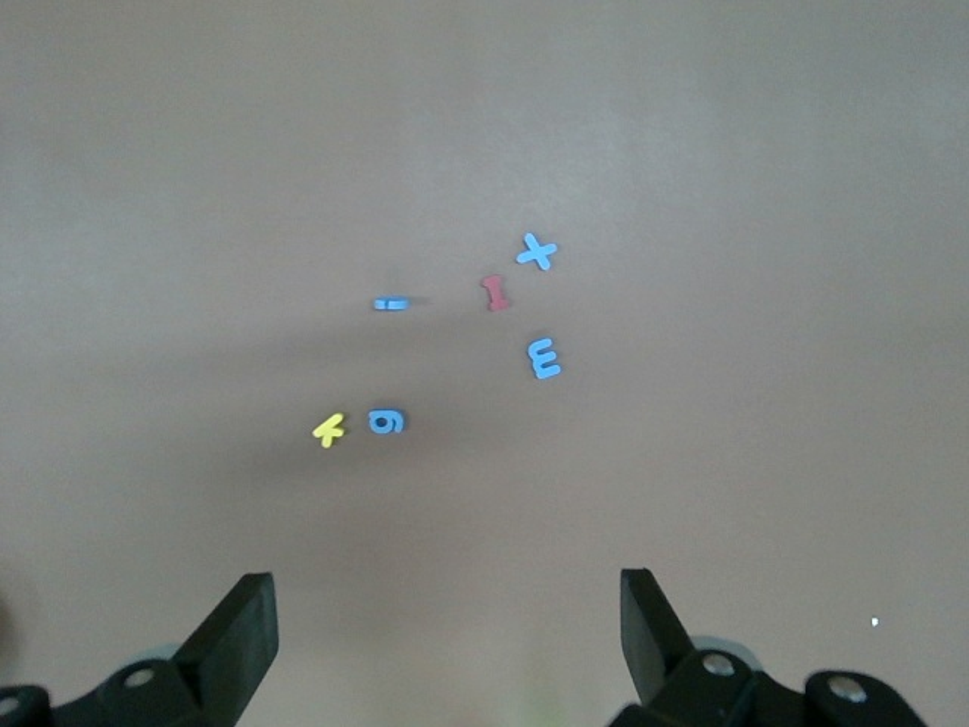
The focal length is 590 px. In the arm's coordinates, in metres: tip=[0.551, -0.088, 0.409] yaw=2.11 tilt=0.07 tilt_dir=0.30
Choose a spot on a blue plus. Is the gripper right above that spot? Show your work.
Blue plus: pixel (539, 253)
Where the gripper would land: (479, 349)
Gap right in the image ≈ 0.058 m
Gap up in the image ≈ 0.090 m
Image right, in the arm's axes = (cos(yaw), sin(yaw)) = (cos(2.11), sin(2.11)) = (-0.513, 0.858)
Image up, in the arm's axes = (-sin(yaw), cos(yaw)) = (-0.858, -0.513)
Move = gap right × image right + gap up × image up = 0.058 × (-0.513, 0.858) + 0.090 × (-0.858, -0.513) = (-0.107, 0.004) m
Goal = tip + move = (0.551, -0.088) + (-0.107, 0.004) = (0.444, -0.084) m
Distance to move = √((-0.107)² + 0.004²) = 0.107 m
Lined up (within 0.02 m)? 0.107 ≥ 0.02, so no
